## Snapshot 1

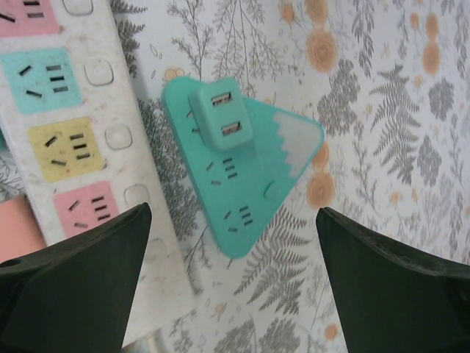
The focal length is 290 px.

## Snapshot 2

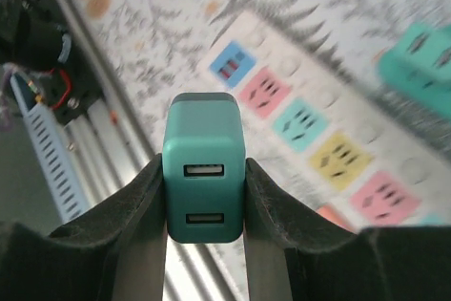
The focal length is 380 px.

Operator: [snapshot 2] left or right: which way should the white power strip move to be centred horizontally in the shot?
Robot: Left.
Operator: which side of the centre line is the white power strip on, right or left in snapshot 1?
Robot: Left.
